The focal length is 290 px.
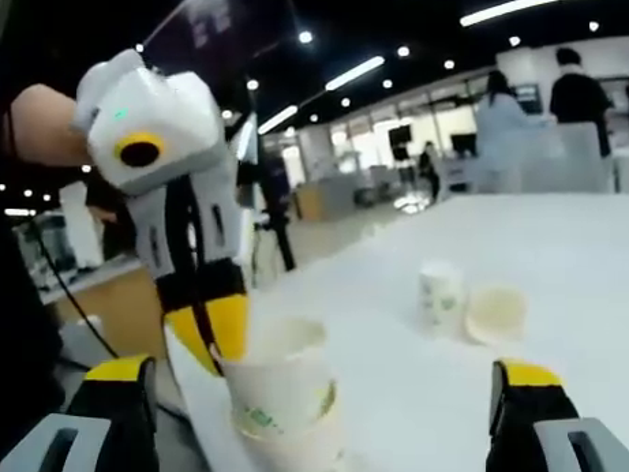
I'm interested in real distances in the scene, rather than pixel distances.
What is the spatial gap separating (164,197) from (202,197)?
3.0cm

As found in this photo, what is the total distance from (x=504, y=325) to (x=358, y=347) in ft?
0.603

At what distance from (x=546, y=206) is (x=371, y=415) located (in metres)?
0.836

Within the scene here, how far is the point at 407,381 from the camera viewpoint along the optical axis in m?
0.262

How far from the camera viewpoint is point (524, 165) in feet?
2.900

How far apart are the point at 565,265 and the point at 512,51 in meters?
5.076

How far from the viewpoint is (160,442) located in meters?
0.208

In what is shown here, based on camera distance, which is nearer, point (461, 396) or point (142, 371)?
point (142, 371)

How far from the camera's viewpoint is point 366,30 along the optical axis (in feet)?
10.402

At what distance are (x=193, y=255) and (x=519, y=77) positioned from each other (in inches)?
207.73

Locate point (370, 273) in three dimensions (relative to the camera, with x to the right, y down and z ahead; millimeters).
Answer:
(114, 77, 583)

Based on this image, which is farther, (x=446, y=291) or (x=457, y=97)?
(x=457, y=97)

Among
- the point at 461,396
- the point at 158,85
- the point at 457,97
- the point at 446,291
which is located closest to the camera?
the point at 158,85

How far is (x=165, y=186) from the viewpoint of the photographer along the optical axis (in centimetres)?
17.1

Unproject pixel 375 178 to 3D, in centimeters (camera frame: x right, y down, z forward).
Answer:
(111.0, -105.1, 509.8)

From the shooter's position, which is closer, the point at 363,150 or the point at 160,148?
the point at 160,148

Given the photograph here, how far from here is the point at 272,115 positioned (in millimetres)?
5082

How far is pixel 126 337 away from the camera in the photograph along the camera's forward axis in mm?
1563

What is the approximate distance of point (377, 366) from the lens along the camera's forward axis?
30.1 cm

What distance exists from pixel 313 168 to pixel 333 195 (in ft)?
2.068

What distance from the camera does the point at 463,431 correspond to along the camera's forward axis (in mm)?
176

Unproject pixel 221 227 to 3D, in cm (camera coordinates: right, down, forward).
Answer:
(-5.4, -0.5, 16.4)

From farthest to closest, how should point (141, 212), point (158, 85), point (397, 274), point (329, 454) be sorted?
point (397, 274) → point (141, 212) → point (329, 454) → point (158, 85)
